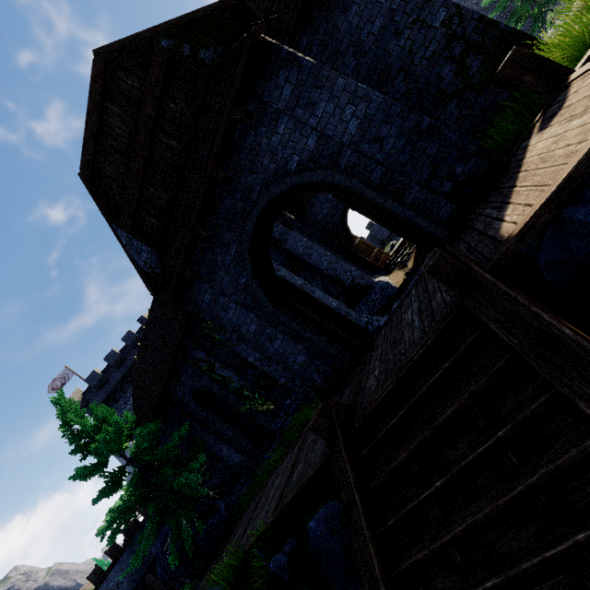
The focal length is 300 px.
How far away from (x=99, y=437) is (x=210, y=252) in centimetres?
926

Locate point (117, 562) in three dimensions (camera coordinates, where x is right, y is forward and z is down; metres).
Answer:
(-16.26, 27.03, 24.54)

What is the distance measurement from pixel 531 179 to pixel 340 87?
366 cm

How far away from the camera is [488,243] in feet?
12.2

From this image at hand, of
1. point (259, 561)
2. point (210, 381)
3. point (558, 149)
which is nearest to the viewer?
point (558, 149)

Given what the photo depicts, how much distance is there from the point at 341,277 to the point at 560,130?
454 inches

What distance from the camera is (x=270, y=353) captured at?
784 centimetres

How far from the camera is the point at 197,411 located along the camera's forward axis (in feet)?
46.3

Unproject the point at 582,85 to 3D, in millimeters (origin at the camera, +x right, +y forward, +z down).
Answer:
(3806, 3910, -2780)

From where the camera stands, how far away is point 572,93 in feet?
13.5

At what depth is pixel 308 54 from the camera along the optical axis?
8.09 m

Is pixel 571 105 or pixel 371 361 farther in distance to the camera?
pixel 371 361

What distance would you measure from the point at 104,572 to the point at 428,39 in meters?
43.2

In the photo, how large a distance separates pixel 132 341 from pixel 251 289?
29.6m

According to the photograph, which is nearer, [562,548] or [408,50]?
[562,548]

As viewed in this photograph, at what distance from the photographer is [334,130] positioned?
5.71 m

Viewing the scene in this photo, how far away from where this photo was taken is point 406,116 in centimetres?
526

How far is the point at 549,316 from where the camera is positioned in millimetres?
2445

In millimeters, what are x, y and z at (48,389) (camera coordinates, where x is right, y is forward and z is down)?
(-26058, 31172, 9985)

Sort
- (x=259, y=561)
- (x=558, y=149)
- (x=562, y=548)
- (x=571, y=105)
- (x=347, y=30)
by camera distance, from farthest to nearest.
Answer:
(x=347, y=30) > (x=259, y=561) > (x=571, y=105) > (x=558, y=149) > (x=562, y=548)

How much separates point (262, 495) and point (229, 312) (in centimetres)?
585

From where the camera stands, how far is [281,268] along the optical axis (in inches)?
432

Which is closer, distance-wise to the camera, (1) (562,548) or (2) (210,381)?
(1) (562,548)
